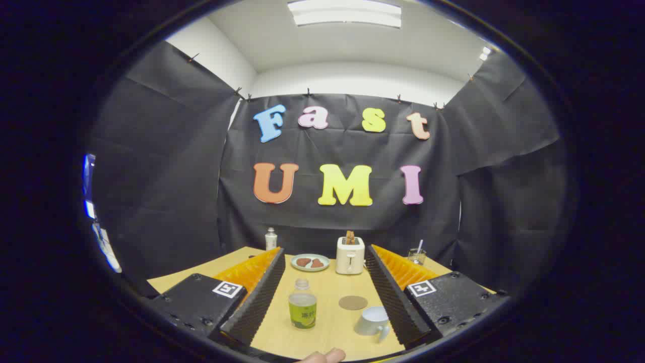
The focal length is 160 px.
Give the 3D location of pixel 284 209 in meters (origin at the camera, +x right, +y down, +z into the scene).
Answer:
(-0.259, 0.173, 0.966)

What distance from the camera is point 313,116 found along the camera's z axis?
44.20 inches

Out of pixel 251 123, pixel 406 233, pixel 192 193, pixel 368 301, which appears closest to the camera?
pixel 368 301

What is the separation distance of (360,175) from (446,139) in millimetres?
846

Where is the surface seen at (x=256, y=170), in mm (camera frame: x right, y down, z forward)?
(-477, -114, 1018)

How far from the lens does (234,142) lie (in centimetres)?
99.8

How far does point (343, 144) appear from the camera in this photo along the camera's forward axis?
107.0 cm

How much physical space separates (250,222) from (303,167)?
1.730ft

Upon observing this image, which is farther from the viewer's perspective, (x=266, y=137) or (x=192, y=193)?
(x=266, y=137)

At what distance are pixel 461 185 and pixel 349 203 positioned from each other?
2.925 ft

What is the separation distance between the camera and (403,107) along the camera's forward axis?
3.717 feet

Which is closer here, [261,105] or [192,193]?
[192,193]

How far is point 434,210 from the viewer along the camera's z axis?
94.0cm

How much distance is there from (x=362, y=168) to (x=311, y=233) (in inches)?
22.27

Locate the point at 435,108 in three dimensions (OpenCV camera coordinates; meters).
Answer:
(0.989, -0.801, 1.074)

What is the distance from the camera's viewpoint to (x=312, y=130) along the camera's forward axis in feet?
3.604

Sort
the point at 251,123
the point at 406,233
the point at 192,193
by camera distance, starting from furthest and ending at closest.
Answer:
the point at 251,123
the point at 406,233
the point at 192,193

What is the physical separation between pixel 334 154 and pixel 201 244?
1.095 meters

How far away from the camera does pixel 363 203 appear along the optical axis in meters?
0.975

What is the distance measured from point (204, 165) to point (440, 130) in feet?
5.851

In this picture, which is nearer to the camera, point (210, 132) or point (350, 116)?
point (210, 132)

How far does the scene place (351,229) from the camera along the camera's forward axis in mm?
937

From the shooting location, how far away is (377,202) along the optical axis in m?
0.971
